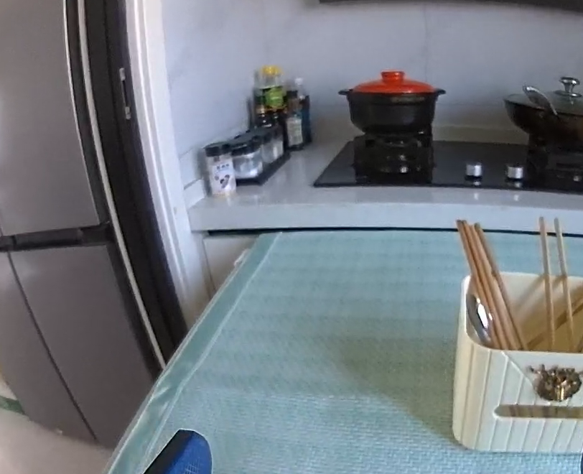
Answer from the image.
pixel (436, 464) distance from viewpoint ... 343 mm
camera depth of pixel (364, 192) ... 853 mm
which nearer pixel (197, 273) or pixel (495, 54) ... pixel (197, 273)
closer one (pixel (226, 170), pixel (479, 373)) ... pixel (479, 373)
